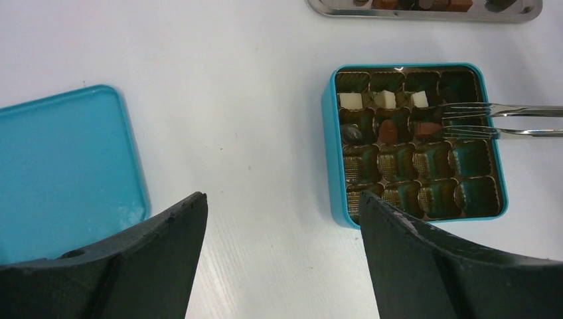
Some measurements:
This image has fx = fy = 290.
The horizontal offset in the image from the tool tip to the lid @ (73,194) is 245 mm left.
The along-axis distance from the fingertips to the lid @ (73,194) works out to 101 mm.
